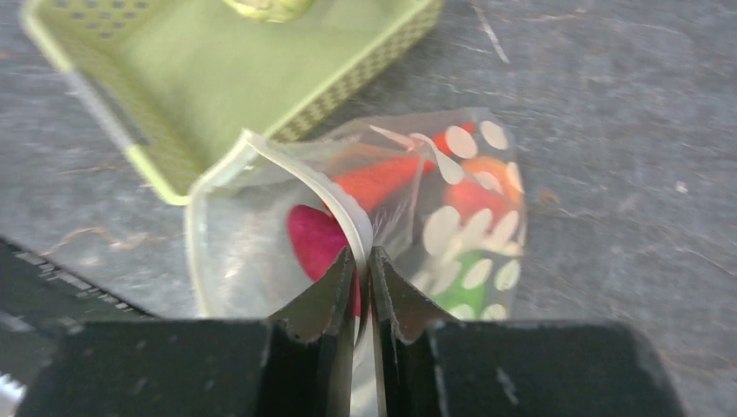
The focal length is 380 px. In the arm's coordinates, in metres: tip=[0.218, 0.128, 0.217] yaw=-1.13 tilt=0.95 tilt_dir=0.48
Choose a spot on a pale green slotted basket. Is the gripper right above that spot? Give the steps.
Pale green slotted basket: at (185, 73)
Going straight down, the gripper lands at: (362, 252)
Offset right in the image ≈ -0.189 m
Offset up in the image ≈ 0.164 m
Image right, in the arm's axes = (cos(yaw), sin(yaw)) = (cos(-1.13), sin(-1.13)) = (0.427, -0.904)
Image up, in the arm's axes = (-sin(yaw), cos(yaw)) = (0.904, 0.427)
Move = offset right × image right + offset up × image up = -0.189 × (0.427, -0.904) + 0.164 × (0.904, 0.427) = (0.068, 0.241) m
Target = tip + move = (0.218, 0.128) + (0.068, 0.241) = (0.286, 0.369) m
Length of the move = √(0.068² + 0.241²) = 0.250 m
Lined up (within 0.02 m)? 0.250 ≥ 0.02, so no
